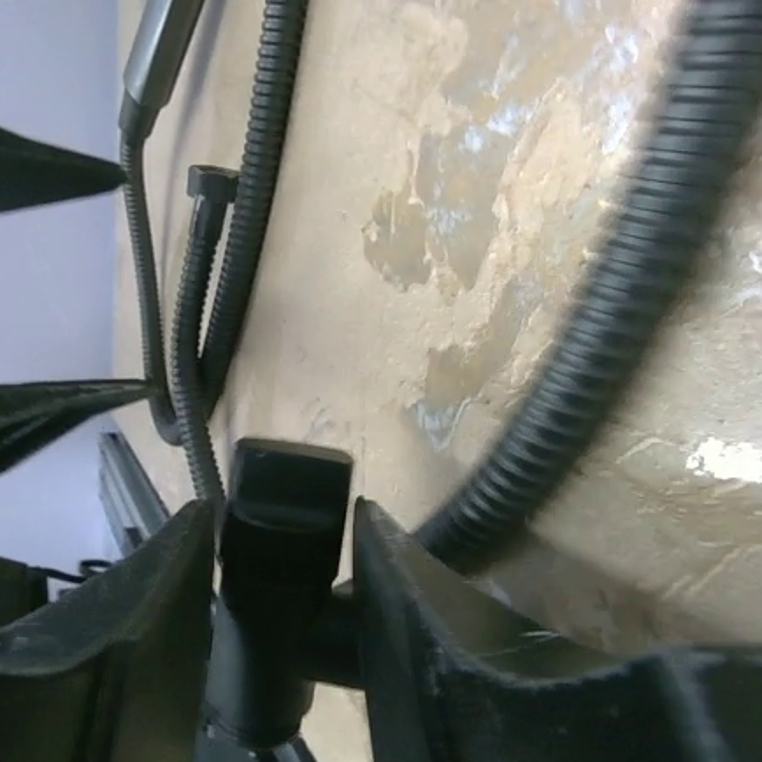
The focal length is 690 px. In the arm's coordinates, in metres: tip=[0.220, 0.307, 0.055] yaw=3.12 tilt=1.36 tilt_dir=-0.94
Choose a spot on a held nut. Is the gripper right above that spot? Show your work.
Held nut: at (287, 474)
Where the gripper would land: (434, 509)
Offset right in the picture ≈ 0.011 m (measured parallel to the ground, though from here the point appears left of the landing spot)
Offset up in the picture ≈ 0.008 m
Picture right, in the arm's axes = (cos(yaw), sin(yaw)) = (cos(3.12), sin(3.12)) = (-1.000, 0.022)
Picture up, in the arm's axes = (-sin(yaw), cos(yaw)) = (-0.022, -1.000)
Move = offset right × picture right + offset up × picture up = 0.011 × (-1.000, 0.022) + 0.008 × (-0.022, -1.000) = (-0.011, -0.008) m
Target = tip + move = (0.220, 0.307) + (-0.011, -0.008) = (0.209, 0.299) m
Distance to move = √((-0.011)² + (-0.008)²) = 0.014 m
Lined up (within 0.02 m)? 0.014 < 0.02, so yes
